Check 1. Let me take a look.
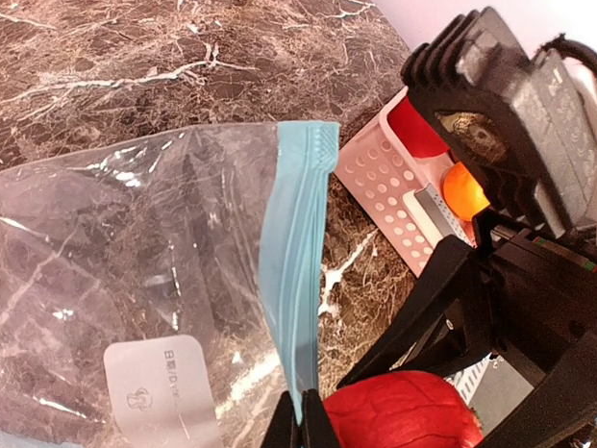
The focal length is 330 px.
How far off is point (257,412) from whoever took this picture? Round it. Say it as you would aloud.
Twenty centimetres.

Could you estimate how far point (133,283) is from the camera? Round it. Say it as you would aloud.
Nineteen centimetres.

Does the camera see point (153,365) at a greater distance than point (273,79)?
No.

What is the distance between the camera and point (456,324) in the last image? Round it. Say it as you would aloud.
Thirteen centimetres.

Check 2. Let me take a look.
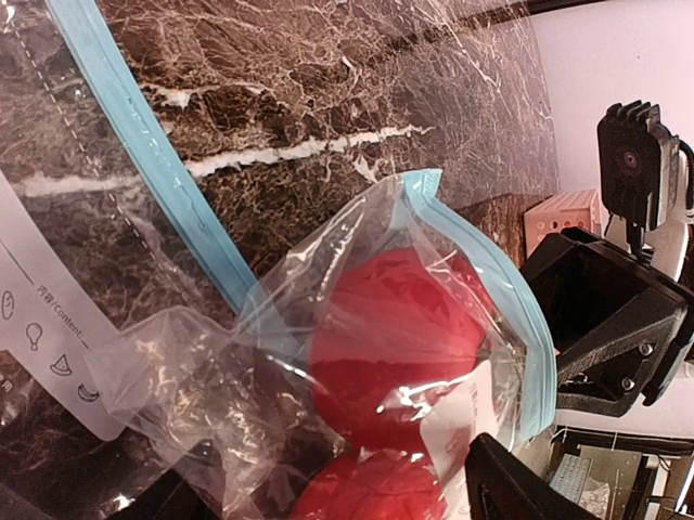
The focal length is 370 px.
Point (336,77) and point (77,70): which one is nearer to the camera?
Point (77,70).

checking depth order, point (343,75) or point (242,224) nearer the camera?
Point (242,224).

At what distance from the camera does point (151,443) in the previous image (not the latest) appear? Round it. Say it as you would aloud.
Sixteen centimetres.

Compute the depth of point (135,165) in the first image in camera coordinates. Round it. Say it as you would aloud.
Twenty-one centimetres.

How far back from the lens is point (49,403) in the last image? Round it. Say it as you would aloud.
Eight centimetres.

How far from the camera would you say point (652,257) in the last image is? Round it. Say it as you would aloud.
Fifteen centimetres.

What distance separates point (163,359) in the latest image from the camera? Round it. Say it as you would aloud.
Ten centimetres.

